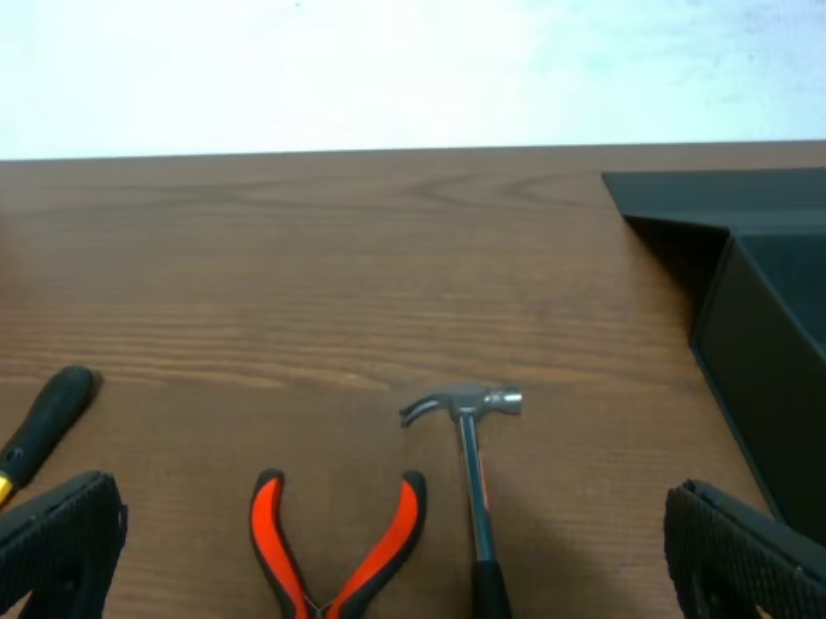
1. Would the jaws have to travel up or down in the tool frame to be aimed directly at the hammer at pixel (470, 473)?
Down
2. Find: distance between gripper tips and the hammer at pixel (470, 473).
Around 187mm
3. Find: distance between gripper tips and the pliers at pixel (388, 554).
Around 158mm
